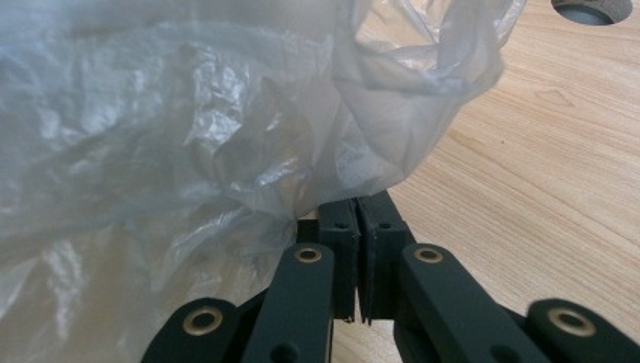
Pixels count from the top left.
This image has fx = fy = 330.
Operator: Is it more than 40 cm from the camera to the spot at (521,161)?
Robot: Nope
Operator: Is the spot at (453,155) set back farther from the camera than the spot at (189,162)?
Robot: Yep
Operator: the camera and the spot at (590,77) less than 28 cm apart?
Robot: Yep
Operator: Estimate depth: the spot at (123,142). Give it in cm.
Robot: 16.4 cm
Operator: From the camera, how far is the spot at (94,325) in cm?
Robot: 14.9 cm
